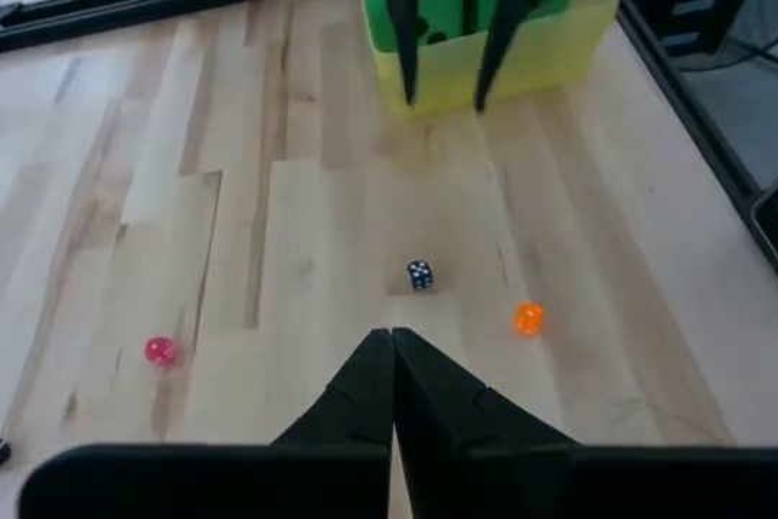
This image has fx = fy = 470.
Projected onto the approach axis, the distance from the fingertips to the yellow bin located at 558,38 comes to 29.1 cm.
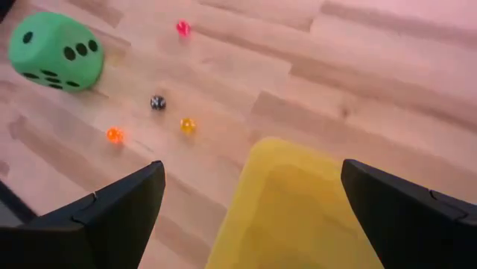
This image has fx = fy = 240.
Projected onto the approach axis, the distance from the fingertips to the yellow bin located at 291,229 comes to 9.5 cm.
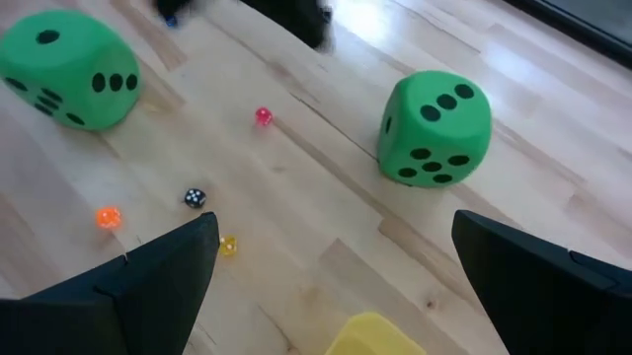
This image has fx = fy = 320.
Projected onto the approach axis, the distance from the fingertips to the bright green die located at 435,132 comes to 15.2 cm.
